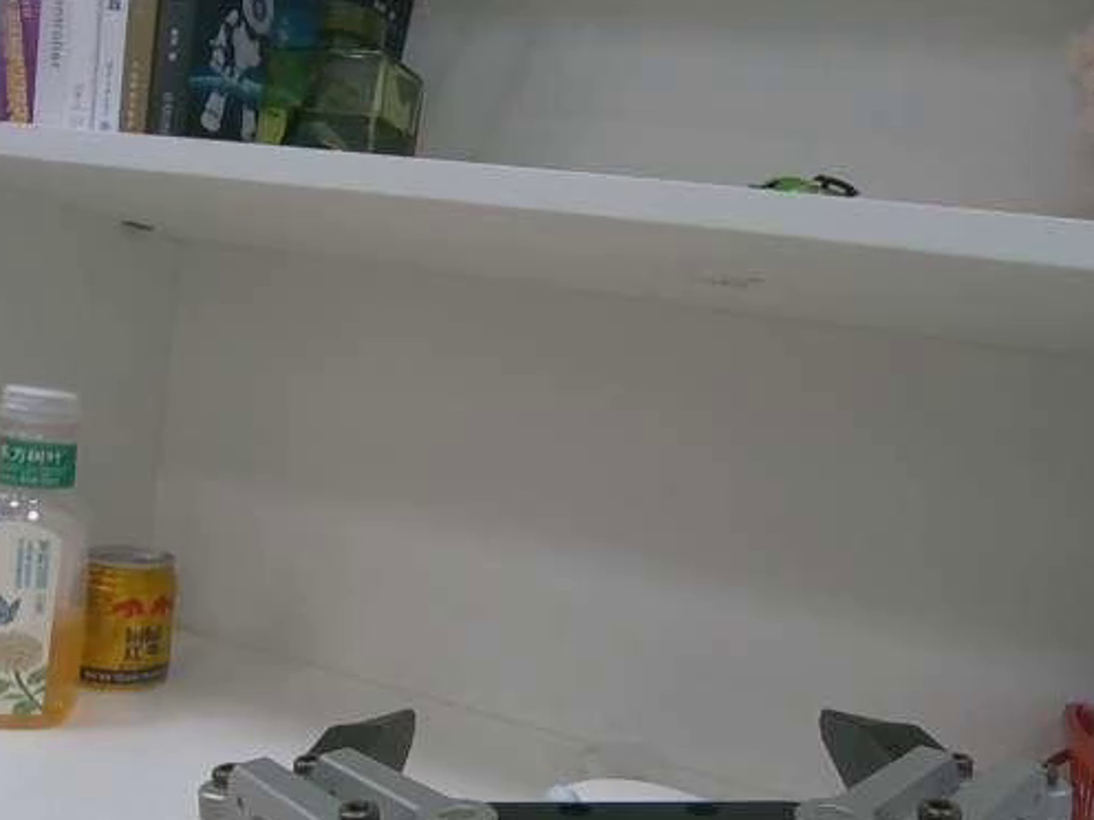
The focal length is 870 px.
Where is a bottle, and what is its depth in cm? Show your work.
Pixel: (25, 620)
Endpoints: (13, 728), (47, 390)
Apparent size = sqrt((47 - 13)**2 + (728 - 390)**2) = 340 px
Physical size ~ 20.2 cm
Depth = focal length * physical size / apparent size = 870 * 20.2 / 340 = 51.7 cm
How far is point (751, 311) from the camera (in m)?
0.57
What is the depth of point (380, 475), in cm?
67.9
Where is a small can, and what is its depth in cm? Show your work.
Pixel: (133, 587)
Endpoints: (124, 687), (134, 546)
Apparent size = sqrt((134 - 124)**2 + (687 - 546)**2) = 141 px
Physical size ~ 9.7 cm
Depth = focal length * physical size / apparent size = 870 * 9.7 / 141 = 59.9 cm
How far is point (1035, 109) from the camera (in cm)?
52.7
